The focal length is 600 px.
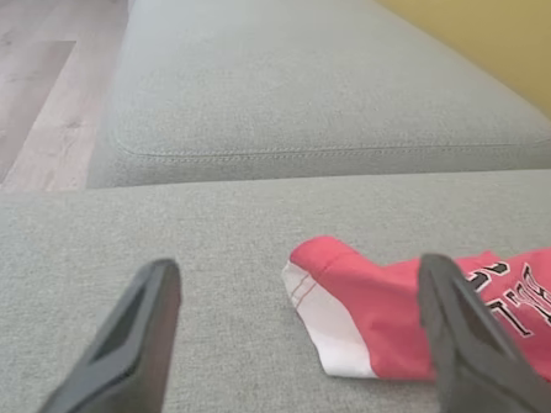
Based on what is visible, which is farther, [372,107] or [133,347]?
[372,107]

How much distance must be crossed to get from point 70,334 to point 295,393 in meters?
0.119

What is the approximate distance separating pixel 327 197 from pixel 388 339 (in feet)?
0.635

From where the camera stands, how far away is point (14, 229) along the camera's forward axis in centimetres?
40.9

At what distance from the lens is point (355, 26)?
1009 mm

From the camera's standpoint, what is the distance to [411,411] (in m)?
0.260

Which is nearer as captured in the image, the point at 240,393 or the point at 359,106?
the point at 240,393

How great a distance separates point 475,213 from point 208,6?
80.4 cm

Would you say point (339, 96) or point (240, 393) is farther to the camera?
point (339, 96)

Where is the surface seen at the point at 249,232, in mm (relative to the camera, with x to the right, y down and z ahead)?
(-17, 17, 397)

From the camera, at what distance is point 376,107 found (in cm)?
69.3

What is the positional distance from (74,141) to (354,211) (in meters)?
1.220

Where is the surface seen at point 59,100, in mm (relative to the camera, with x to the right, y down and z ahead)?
(-620, -306, 1758)

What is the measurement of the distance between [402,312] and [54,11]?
294.2 cm

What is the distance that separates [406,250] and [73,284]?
198 mm

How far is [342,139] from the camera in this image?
0.648m

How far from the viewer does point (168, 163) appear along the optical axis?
0.620 metres

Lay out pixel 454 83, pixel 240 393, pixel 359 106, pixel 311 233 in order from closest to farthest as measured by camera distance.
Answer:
1. pixel 240 393
2. pixel 311 233
3. pixel 359 106
4. pixel 454 83

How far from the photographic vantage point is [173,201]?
1.474ft

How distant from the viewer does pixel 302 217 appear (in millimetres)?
417

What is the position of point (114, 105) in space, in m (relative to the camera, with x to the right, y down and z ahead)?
(-0.198, -0.124, 0.749)

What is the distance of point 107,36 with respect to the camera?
2.439 meters

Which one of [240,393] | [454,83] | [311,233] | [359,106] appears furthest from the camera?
[454,83]
